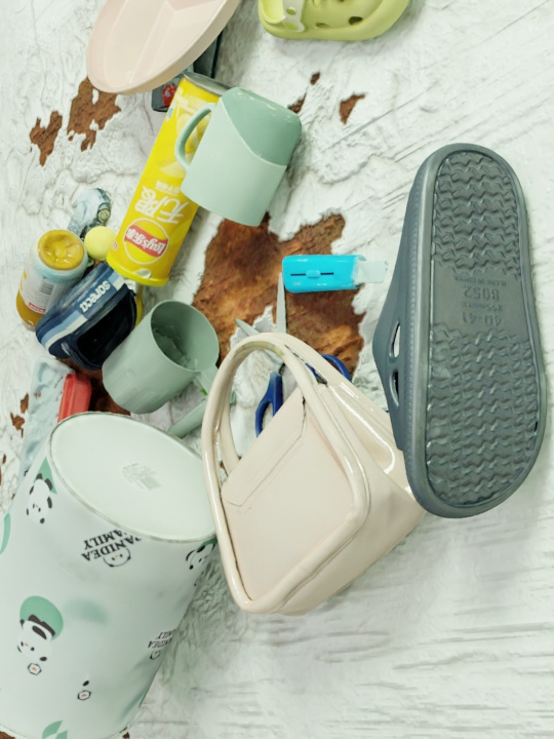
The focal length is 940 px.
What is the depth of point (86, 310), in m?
0.987
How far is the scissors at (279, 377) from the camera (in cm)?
87.0
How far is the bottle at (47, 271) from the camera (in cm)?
114.9
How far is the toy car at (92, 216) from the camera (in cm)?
114.8
